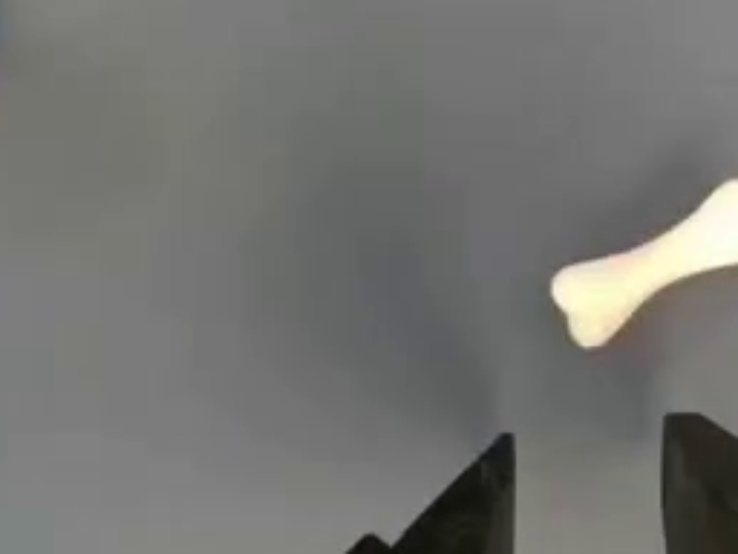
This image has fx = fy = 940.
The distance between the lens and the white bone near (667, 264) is 0.097 m.
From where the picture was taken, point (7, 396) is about 0.102 m away.
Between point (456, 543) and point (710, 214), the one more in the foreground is point (456, 543).
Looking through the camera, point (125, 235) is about 0.097 m away.
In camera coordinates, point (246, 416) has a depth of 0.104 m.
